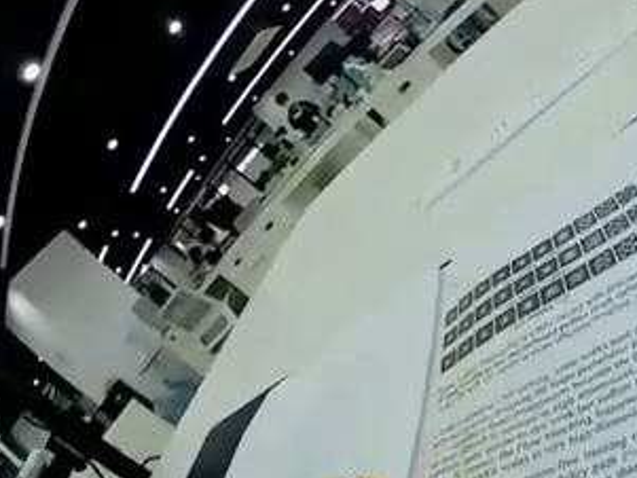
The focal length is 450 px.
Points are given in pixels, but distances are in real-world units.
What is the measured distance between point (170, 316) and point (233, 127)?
3.254m

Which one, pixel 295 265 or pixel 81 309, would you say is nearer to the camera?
pixel 295 265

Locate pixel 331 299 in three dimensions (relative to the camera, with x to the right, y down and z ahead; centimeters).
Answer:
(1.1, 5.2, 38.2)

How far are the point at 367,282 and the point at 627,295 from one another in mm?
238

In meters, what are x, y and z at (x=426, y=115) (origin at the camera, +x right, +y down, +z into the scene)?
(0.161, -0.191, 0.652)

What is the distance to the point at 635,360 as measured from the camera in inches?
3.36

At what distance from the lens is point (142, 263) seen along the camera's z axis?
538.0 centimetres

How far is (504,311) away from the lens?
14.9 cm

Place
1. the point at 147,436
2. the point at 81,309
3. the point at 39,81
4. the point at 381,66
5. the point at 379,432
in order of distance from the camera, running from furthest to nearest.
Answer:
the point at 81,309, the point at 381,66, the point at 39,81, the point at 147,436, the point at 379,432

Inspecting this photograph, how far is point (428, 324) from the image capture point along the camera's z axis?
193 mm

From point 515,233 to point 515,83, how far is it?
25.7 cm

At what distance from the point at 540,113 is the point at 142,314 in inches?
148.92

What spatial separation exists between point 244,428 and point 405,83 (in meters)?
2.058

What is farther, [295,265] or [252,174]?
[252,174]

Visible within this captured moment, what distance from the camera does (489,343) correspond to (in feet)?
0.470

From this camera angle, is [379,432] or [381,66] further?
[381,66]

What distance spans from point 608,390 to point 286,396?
23.4 cm

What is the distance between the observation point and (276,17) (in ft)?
18.910

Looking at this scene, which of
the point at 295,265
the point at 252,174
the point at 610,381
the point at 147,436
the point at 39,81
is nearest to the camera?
the point at 610,381

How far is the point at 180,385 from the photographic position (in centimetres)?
386.8

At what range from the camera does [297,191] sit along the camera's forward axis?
9.319ft

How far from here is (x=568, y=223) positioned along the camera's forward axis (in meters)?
0.151

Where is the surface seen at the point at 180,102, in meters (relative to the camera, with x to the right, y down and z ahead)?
(-1.658, -1.678, 5.088)
